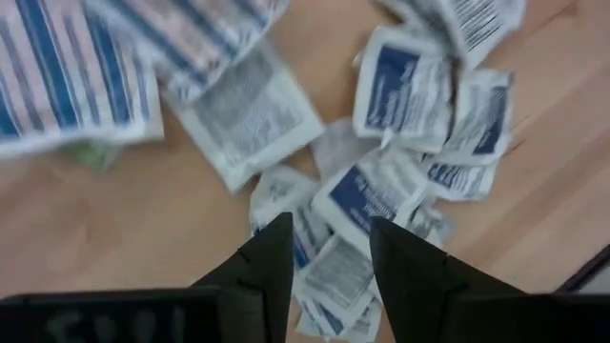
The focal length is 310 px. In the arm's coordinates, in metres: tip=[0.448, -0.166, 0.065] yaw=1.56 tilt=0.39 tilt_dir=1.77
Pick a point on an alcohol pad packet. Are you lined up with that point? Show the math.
Alcohol pad packet: pixel (251, 122)
Spot straight below the gripper: (297, 194)
Offset right in the image ≈ -0.019 m
Offset up in the image ≈ 0.034 m
Image right, in the arm's axes = (cos(yaw), sin(yaw)) = (cos(1.56), sin(1.56)) = (0.011, 1.000)
Image up, in the arm's axes = (-sin(yaw), cos(yaw)) = (-1.000, 0.011)
Move = offset right × image right + offset up × image up = -0.019 × (0.011, 1.000) + 0.034 × (-1.000, 0.011) = (-0.034, -0.019) m
Target = tip + move = (0.448, -0.166) + (-0.034, -0.019) = (0.414, -0.185) m
Length of the move = √((-0.034)² + (-0.019)²) = 0.039 m
Lined up (within 0.02 m)? 0.039 ≥ 0.02, so no
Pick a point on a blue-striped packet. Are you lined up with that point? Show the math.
Blue-striped packet: pixel (79, 91)
Spot straight below the gripper: (297, 194)
Offset right in the image ≈ -0.081 m
Offset up in the image ≈ 0.047 m
Image right, in the arm's axes = (cos(yaw), sin(yaw)) = (cos(1.56), sin(1.56)) = (0.011, 1.000)
Image up, in the arm's axes = (-sin(yaw), cos(yaw)) = (-1.000, 0.011)
Move = offset right × image right + offset up × image up = -0.081 × (0.011, 1.000) + 0.047 × (-1.000, 0.011) = (-0.048, -0.080) m
Target = tip + move = (0.448, -0.166) + (-0.048, -0.080) = (0.400, -0.246) m
Length of the move = √((-0.048)² + (-0.080)²) = 0.093 m
Lined up (within 0.02 m)? 0.093 ≥ 0.02, so no
